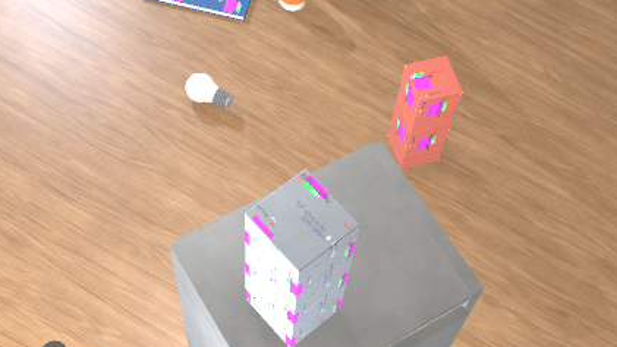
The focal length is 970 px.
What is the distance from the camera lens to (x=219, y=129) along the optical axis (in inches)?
63.42

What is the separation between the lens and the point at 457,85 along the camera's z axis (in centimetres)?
142.9

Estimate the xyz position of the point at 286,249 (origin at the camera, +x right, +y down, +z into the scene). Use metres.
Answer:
(-0.017, 0.061, 0.778)

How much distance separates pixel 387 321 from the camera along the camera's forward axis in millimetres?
957

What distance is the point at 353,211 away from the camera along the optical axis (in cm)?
101.4

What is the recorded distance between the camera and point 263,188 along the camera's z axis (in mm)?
1564

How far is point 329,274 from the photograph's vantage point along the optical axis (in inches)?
32.97

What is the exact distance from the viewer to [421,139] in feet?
4.99

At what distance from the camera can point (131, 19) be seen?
5.594 feet

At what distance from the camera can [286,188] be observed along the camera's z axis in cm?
80.4
